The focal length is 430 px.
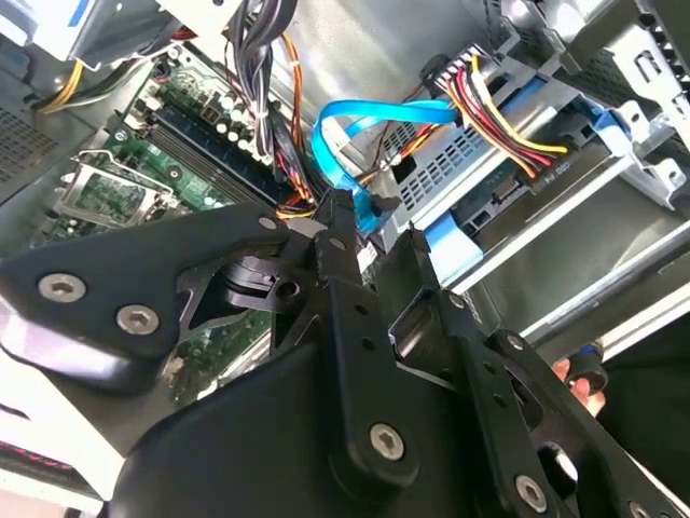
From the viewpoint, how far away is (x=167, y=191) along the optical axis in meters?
0.324

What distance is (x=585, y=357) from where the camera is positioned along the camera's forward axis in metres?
0.434

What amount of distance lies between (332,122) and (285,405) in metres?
0.220

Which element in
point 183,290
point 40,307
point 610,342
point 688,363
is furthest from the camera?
point 688,363

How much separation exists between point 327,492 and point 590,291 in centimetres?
19.1

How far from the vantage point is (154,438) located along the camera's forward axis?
5.6 centimetres

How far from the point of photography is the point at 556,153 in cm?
17.3

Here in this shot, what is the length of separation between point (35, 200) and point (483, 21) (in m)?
0.314

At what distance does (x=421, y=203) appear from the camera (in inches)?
8.42

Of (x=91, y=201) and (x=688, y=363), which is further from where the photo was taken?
(x=688, y=363)

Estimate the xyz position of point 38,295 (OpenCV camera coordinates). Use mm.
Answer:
(-45, 6, 62)

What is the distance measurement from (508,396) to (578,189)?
137 mm

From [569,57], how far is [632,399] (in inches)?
29.32

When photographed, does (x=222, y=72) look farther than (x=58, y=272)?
Yes

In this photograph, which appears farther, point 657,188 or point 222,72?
point 222,72

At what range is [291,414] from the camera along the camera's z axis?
6.8 cm

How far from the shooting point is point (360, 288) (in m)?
0.098

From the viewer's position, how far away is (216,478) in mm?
54

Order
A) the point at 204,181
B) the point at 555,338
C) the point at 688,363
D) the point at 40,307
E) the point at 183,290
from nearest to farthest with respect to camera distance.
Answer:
1. the point at 40,307
2. the point at 183,290
3. the point at 555,338
4. the point at 204,181
5. the point at 688,363

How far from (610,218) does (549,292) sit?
53 mm

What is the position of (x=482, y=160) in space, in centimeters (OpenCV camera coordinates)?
(6.3, -4.4, 19.2)

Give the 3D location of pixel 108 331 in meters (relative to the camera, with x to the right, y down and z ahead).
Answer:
(-0.035, 0.011, 0.063)

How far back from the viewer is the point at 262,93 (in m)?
0.223
